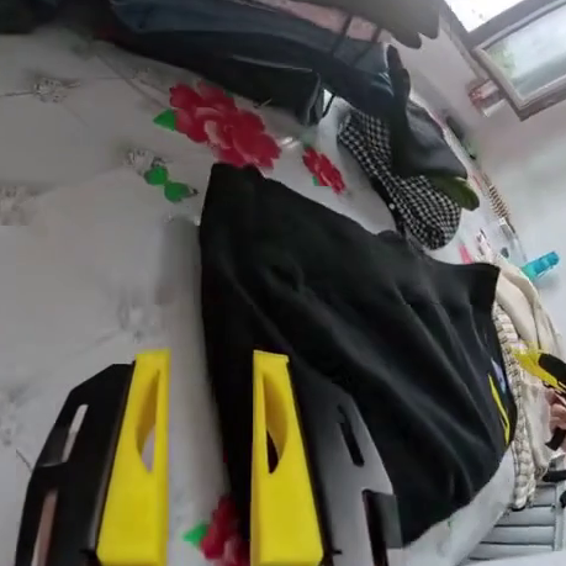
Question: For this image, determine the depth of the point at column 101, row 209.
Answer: The point at column 101, row 209 has a depth from the camera of 27.4 centimetres.

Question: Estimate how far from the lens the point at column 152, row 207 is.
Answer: Along the camera's viewing axis, the point at column 152, row 207 is 31.1 centimetres out.

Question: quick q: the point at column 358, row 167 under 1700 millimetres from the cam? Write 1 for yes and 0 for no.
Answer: 1

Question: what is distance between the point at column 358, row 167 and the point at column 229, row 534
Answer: The distance separating the point at column 358, row 167 and the point at column 229, row 534 is roughly 66.0 centimetres.

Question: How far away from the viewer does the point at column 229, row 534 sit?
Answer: The point at column 229, row 534 lies at roughly 22.8 centimetres from the camera.

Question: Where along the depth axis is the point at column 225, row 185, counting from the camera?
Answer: The estimated depth of the point at column 225, row 185 from the camera is 34.8 centimetres.

